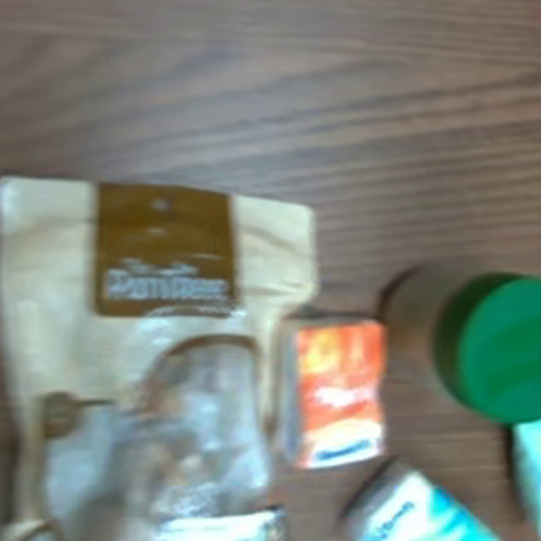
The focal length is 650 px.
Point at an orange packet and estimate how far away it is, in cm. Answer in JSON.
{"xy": [339, 351], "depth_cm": 31.9}
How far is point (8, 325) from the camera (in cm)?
30.2
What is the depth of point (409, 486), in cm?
34.5
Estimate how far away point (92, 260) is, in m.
0.296
